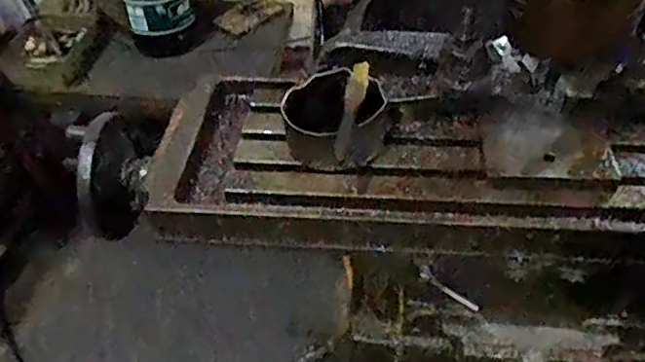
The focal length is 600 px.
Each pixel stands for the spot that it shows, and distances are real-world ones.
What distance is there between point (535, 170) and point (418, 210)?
0.415 ft

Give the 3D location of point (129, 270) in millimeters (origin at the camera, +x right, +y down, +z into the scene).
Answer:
(-505, 233, 1572)

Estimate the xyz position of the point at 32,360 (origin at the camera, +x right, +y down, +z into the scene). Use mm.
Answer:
(-707, 438, 1469)

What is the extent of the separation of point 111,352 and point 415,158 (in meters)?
1.09

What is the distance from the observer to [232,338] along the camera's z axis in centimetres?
152.9

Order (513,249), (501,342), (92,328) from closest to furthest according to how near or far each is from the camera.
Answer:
(513,249) → (501,342) → (92,328)

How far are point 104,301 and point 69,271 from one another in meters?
0.14

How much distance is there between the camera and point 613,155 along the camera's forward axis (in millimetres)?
620

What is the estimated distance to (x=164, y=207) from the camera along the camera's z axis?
61.8 centimetres

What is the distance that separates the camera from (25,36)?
1.52 meters

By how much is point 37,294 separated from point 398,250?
128.2cm

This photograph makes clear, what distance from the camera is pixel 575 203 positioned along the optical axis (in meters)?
0.60

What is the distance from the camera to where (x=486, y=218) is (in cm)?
59.1

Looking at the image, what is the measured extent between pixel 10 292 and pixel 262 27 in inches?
38.55

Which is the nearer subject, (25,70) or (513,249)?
(513,249)

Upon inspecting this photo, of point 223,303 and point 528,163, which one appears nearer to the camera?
point 528,163

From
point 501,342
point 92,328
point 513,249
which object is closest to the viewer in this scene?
point 513,249

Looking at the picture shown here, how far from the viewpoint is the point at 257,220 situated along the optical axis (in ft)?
2.05

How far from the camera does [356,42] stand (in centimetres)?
78.5

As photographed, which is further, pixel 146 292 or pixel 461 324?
pixel 146 292

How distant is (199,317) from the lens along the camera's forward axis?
5.026 feet

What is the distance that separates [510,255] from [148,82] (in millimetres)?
1258

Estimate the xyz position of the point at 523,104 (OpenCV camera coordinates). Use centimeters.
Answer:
(21.8, -8.3, 65.4)
